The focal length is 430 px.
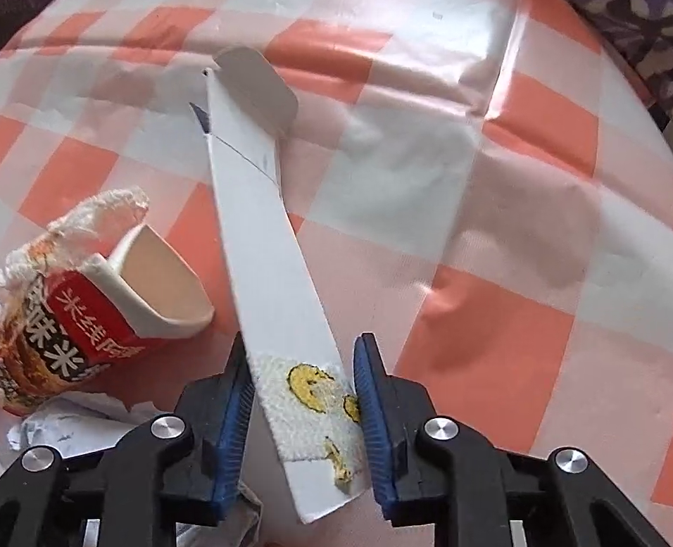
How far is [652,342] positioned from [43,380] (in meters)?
0.22

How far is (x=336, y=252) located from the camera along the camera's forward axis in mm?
165

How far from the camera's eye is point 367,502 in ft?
0.44

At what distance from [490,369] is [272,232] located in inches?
3.42

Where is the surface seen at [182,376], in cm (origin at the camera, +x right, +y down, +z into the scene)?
(-5.9, 4.1, 15.8)

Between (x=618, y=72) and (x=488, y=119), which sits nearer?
(x=488, y=119)

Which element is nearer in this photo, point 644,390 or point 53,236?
point 644,390

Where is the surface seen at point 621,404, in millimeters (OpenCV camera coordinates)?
(104, 49, 128)

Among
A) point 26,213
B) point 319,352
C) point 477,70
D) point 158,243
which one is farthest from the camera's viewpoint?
point 26,213

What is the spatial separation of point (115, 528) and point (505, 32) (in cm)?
25.3

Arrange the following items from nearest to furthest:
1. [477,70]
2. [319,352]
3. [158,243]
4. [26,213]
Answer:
[319,352] < [158,243] < [477,70] < [26,213]

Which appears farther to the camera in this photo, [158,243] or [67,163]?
[67,163]

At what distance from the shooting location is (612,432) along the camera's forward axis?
0.12 m

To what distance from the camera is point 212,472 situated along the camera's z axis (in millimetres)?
72

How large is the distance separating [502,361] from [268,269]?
0.282 ft

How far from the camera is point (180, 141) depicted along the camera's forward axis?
0.20 m

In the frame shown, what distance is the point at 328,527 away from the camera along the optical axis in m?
0.13

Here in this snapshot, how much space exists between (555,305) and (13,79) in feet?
1.32

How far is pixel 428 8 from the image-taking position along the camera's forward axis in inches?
8.04

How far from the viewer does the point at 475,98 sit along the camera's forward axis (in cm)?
17.2

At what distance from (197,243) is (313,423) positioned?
108 millimetres

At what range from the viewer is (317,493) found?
0.279 ft

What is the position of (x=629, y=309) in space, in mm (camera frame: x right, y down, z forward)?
(111, 16, 138)
